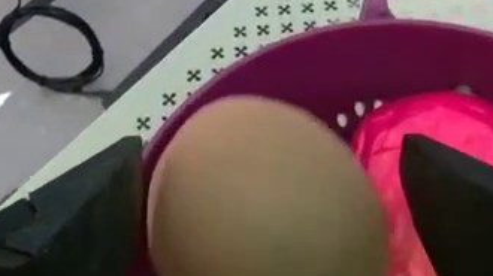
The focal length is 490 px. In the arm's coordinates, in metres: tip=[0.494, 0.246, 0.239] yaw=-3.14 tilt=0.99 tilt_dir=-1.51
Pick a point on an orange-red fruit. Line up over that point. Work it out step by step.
Orange-red fruit: at (472, 126)
Where the gripper would land: (269, 151)
Offset right in the image ≈ 0.054 m
Offset up in the image ≈ 0.013 m
Image right, in the arm's axes = (cos(yaw), sin(yaw)) = (cos(-3.14), sin(-3.14)) = (-1.000, -0.002)
Image up, in the arm's axes = (-sin(yaw), cos(yaw)) = (0.002, -1.000)
Move = offset right × image right + offset up × image up = 0.054 × (-1.000, -0.002) + 0.013 × (0.002, -1.000) = (-0.054, -0.013) m
Target = tip + move = (0.494, 0.246) + (-0.054, -0.013) = (0.440, 0.233) m
Distance to move = √((-0.054)² + (-0.013)²) = 0.056 m
Lined up before moving (within 0.02 m)? 0.056 ≥ 0.02, so no
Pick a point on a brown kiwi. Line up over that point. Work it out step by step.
Brown kiwi: at (257, 212)
Where the gripper would land: (269, 151)
Offset right in the image ≈ -0.003 m
Offset up in the image ≈ -0.016 m
Image right, in the arm's axes = (cos(yaw), sin(yaw)) = (cos(-3.14), sin(-3.14)) = (-1.000, -0.002)
Image up, in the arm's axes = (-sin(yaw), cos(yaw)) = (0.002, -1.000)
Move = offset right × image right + offset up × image up = -0.003 × (-1.000, -0.002) + (-0.016) × (0.002, -1.000) = (0.003, 0.016) m
Target = tip + move = (0.494, 0.246) + (0.003, 0.016) = (0.497, 0.262) m
Distance to move = √(0.003² + 0.016²) = 0.016 m
Lined up before moving (within 0.02 m)? 0.016 < 0.02, so yes
